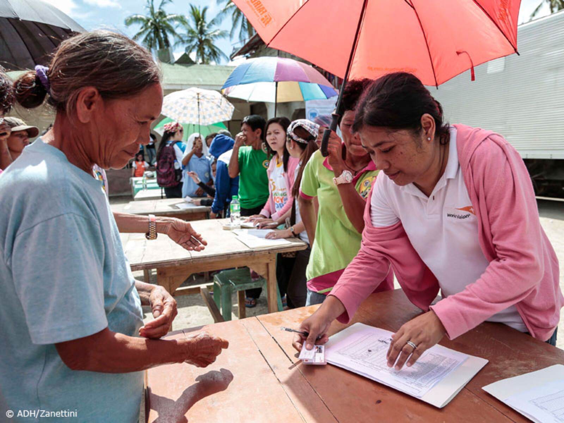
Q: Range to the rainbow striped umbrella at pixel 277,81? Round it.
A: 3.9 m
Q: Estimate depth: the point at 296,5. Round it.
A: 2.5 m
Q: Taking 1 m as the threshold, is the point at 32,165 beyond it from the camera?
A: Yes
